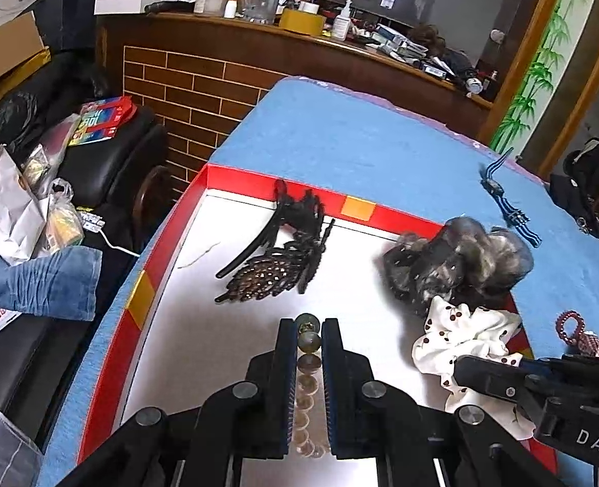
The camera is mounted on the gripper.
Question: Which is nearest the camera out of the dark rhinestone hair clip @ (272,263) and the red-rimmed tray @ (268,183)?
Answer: The dark rhinestone hair clip

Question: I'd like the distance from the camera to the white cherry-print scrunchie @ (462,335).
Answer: 6.2 inches

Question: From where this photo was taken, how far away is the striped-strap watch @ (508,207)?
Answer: 15.4 inches

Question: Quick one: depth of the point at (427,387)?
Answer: 6.7 inches

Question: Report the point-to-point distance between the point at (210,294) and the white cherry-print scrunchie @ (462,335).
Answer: 5.9 inches

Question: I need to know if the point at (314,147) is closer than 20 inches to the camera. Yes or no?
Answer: Yes

